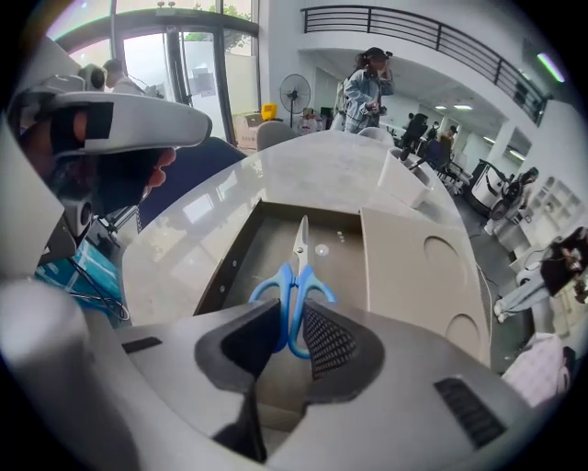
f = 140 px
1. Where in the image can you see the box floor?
(x=266, y=248)
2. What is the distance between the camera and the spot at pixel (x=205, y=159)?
12.9 inches.
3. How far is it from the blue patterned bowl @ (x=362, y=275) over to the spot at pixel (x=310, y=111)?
No blue patterned bowl visible.
